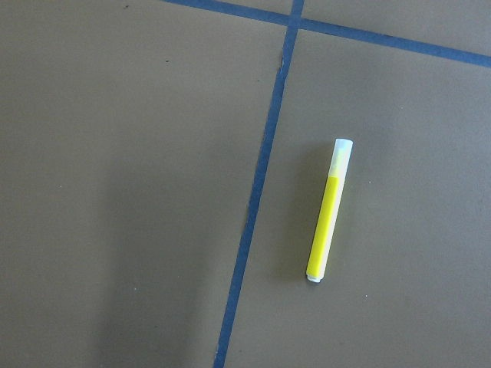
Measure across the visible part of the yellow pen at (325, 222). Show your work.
Physical span ~ 13.3 cm
Edges: (313, 281), (344, 138)
Span in the image = sqrt((344 - 313)**2 + (281 - 138)**2) = 146 px
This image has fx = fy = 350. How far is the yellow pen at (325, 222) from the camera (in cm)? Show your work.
Depth = focal length * physical span / span in the image = 350 * 13.3 / 146 = 31.9 cm
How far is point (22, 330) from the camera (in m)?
0.342
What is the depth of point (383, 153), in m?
0.332
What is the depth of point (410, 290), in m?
0.332
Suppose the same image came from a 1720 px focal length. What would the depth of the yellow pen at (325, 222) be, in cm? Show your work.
Depth = focal length * physical span / span in the image = 1720 * 13.3 / 146 = 156.7 cm
